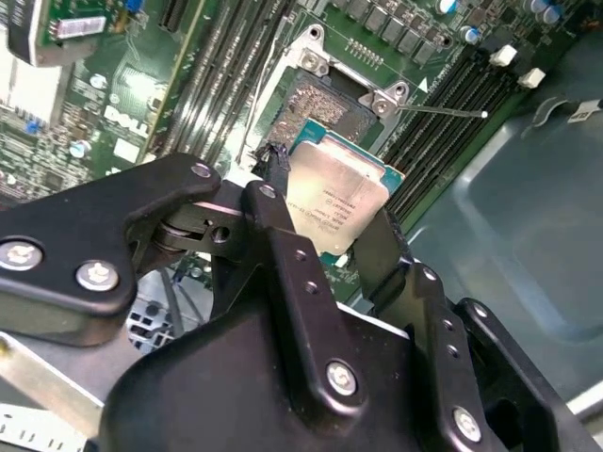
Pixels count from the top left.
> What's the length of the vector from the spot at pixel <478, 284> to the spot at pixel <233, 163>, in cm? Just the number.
15.3
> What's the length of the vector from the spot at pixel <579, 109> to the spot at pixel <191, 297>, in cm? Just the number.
28.8
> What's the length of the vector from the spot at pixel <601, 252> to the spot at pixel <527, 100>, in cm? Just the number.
11.2
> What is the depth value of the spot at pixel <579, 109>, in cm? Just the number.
17.4
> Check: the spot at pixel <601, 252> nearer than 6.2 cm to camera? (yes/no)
no
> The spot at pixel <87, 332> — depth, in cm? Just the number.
6.1
